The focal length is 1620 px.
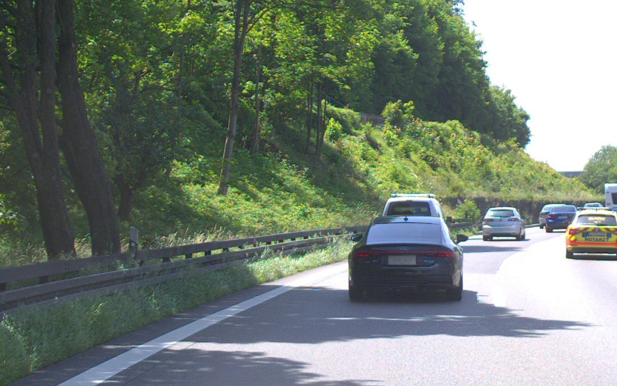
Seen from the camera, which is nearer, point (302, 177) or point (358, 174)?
point (302, 177)

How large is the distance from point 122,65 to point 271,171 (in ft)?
59.7

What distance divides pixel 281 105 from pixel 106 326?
186 ft

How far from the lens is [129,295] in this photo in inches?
833

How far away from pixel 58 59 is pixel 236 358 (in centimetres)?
1211

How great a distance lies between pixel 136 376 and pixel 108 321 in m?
3.29

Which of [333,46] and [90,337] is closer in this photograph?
[90,337]

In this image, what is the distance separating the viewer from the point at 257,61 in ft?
214

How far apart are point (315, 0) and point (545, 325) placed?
193 ft

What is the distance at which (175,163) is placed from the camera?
183 ft

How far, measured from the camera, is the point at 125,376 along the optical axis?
14666 millimetres

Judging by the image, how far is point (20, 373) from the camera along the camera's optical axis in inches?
554

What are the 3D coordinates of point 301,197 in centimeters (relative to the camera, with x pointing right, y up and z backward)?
(-30, -21, -6998)

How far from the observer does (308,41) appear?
66.5 m

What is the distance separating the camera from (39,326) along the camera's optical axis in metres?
15.5

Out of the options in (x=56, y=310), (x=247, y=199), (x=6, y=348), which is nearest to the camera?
(x=6, y=348)

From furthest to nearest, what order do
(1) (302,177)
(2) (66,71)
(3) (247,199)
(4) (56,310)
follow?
(1) (302,177) > (3) (247,199) > (2) (66,71) > (4) (56,310)

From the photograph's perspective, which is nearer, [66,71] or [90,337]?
[90,337]

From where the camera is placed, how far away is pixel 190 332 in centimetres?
1981

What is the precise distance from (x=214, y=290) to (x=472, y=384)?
12052mm

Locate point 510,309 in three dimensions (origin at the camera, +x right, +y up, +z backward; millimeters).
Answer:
(3128, -1786, -24906)

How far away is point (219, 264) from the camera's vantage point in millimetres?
29688

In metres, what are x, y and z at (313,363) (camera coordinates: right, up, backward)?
(0.05, -1.68, -16.01)
